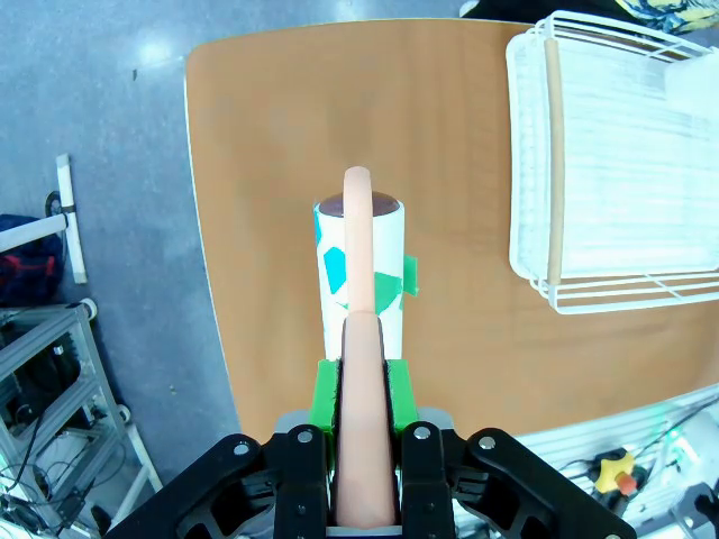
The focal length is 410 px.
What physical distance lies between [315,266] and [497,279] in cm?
23.3

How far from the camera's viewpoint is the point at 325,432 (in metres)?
0.11

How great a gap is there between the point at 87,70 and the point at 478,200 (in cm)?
144.2

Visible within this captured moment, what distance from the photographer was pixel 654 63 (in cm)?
41.5

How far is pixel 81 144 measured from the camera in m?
1.18

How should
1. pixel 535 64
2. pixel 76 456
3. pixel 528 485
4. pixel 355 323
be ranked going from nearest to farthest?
pixel 528 485
pixel 355 323
pixel 535 64
pixel 76 456

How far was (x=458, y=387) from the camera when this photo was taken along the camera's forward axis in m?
0.55

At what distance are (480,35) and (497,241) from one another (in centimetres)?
26.1

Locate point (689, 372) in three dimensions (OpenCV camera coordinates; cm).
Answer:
(60.8, 17.8, 55.8)

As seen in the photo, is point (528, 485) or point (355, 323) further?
point (355, 323)

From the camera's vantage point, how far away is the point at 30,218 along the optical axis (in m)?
1.24

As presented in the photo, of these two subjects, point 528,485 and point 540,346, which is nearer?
point 528,485

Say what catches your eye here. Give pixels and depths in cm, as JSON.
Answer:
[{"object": "table", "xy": [271, 147], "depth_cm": 46.0}, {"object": "lint roller", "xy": [360, 264], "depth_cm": 15.0}]

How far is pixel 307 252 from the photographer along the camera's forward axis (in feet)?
1.63

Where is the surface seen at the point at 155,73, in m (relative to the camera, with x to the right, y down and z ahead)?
(-0.678, -0.674, 1.124)

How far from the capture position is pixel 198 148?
1.504ft

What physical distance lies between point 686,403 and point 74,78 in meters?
2.11

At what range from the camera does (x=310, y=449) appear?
0.10 meters
